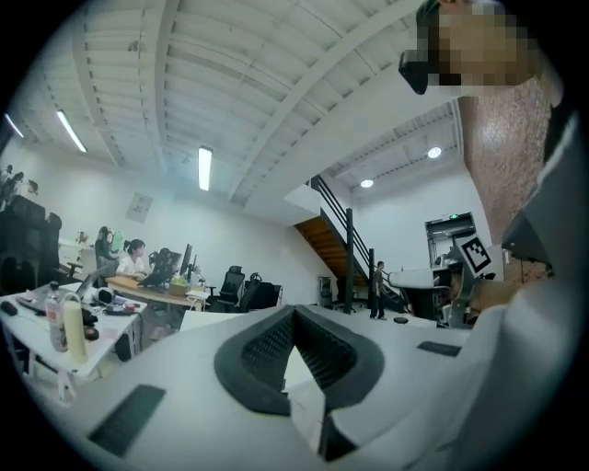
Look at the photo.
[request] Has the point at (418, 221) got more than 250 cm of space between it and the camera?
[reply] yes
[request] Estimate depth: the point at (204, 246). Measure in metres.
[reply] approx. 3.239 m
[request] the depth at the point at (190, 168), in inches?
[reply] approx. 107.0 in
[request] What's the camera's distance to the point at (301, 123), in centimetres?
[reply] approx. 171.2 cm
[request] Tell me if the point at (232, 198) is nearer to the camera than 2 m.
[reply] no
